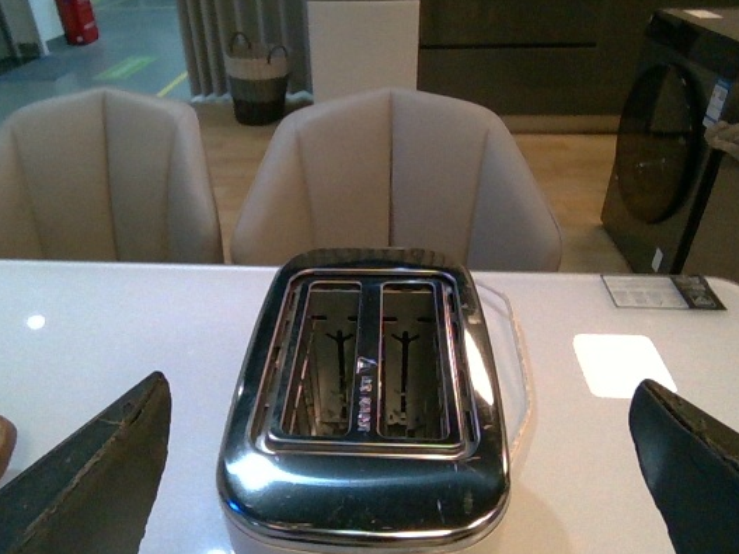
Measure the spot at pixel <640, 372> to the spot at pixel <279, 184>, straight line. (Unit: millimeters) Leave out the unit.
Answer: 549
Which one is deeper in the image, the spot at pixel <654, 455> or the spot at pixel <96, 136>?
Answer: spot at pixel <96, 136>
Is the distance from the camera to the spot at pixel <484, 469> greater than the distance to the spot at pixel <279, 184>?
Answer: no
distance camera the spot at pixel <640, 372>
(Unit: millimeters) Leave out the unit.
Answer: 611
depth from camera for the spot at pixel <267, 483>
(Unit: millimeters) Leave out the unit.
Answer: 273
